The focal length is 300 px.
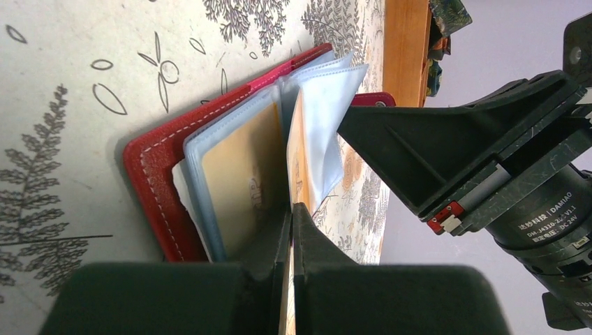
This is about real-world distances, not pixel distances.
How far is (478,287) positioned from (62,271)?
0.08m

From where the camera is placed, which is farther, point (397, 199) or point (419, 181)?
point (397, 199)

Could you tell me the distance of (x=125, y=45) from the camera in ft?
0.24

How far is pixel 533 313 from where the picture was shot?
22.37 inches

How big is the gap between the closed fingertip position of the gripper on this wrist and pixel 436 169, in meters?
0.09

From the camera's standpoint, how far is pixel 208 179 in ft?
0.32

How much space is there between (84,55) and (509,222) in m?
0.20

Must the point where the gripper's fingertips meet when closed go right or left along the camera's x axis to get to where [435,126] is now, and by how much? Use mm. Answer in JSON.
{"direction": "right", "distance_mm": 81}

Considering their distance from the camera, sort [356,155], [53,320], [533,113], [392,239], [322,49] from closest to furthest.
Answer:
1. [53,320]
2. [533,113]
3. [322,49]
4. [356,155]
5. [392,239]

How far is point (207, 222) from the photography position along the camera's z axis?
9.9 cm

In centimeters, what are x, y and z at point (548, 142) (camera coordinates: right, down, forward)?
(12.9, -1.5, 15.2)

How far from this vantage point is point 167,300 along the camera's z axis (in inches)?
1.22

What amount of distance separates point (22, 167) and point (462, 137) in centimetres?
18.3

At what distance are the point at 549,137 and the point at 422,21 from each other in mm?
255

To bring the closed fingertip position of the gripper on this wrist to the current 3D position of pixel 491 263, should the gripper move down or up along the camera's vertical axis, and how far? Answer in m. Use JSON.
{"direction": "down", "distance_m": 0.170}

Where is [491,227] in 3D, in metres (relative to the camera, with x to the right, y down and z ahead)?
(0.116, 0.034, 0.178)

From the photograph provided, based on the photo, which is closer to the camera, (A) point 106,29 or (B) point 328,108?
(A) point 106,29

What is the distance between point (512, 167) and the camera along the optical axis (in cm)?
15.9

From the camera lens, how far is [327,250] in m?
0.09

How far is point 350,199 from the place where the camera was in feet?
1.05

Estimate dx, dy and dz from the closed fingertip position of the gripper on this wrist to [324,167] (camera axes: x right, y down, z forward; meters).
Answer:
(0.019, -0.021, 0.036)

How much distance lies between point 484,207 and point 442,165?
3.1cm

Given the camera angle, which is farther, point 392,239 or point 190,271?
point 392,239

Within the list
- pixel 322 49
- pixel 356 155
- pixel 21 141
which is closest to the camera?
pixel 21 141

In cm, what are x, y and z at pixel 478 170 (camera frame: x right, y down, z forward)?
(9.7, 0.0, 16.0)

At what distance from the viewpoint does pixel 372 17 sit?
0.31 m

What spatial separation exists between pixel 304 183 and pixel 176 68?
8.8 centimetres
